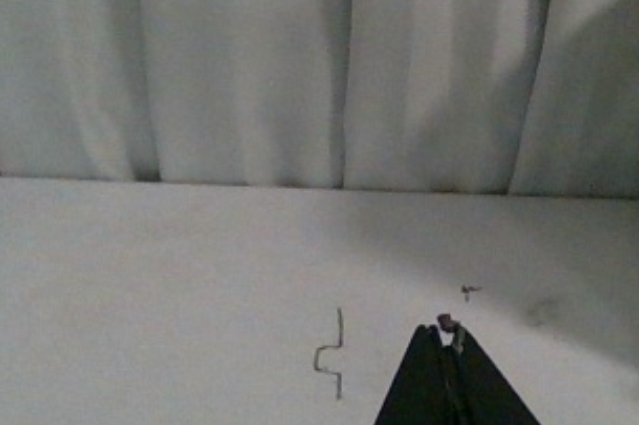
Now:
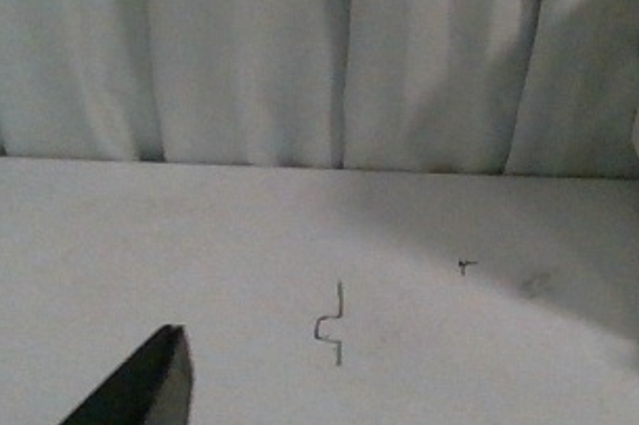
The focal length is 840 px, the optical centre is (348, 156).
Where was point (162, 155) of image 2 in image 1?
[158, 175]
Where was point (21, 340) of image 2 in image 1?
[10, 371]
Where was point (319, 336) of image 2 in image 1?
[318, 367]
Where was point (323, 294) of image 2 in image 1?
[322, 322]
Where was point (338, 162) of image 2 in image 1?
[338, 182]
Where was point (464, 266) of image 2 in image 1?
[467, 292]
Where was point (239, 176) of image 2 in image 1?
[237, 197]
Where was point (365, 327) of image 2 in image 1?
[365, 357]
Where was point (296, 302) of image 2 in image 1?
[294, 330]
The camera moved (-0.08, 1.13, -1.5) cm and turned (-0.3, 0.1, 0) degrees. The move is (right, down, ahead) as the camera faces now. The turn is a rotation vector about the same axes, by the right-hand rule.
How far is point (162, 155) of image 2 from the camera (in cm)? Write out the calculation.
Same point in image 1: (158, 175)
Lens distortion: small
Without the rotation = (158, 175) rotated by (0.3, -0.1, 0) degrees = (156, 171)
Shift in y = 171 - 155 = 16 px
Pixels from centre = 171 - 156 = 15 px
Depth = (focal length * move down - pixels from centre * move ahead) / shift = (840 * 1.13 - 15 * (-1.5)) / 16 = (949.2 - (-22.5)) / 16 = 971.7 / 16 = 60.7 cm
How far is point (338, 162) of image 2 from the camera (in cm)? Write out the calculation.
Same point in image 1: (338, 182)
Lens distortion: small
Without the rotation = (338, 182) rotated by (0.3, -0.1, 0) degrees = (337, 178)
Shift in y = 178 - 162 = 16 px
Pixels from centre = 178 - 156 = 22 px
Depth = (focal length * move down - pixels from centre * move ahead) / shift = (840 * 1.13 - 22 * (-1.5)) / 16 = (949.2 - (-33)) / 16 = 982.2 / 16 = 61.4 cm
